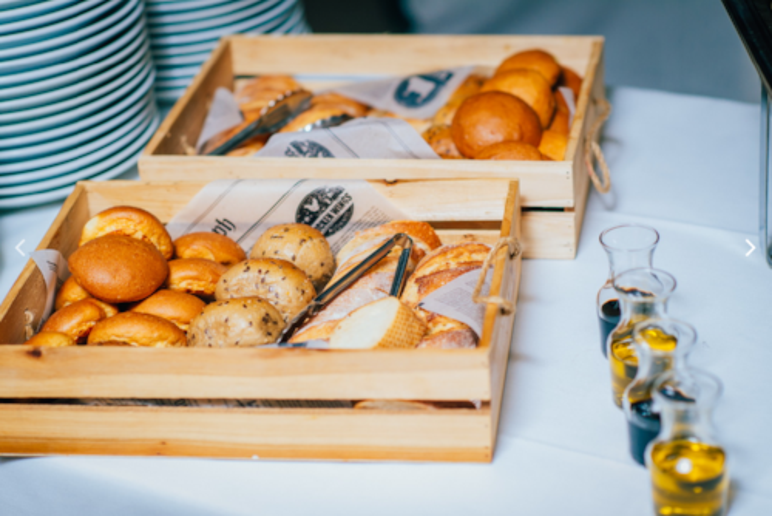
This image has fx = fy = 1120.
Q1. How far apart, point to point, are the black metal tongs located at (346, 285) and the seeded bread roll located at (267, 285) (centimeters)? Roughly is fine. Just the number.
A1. 7

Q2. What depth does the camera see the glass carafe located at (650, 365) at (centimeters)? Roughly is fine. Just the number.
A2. 77

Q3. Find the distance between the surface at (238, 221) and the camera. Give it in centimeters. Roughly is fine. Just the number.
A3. 108

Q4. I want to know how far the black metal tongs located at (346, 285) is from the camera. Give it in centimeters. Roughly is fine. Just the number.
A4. 95

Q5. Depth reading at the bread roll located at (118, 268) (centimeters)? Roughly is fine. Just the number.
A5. 95

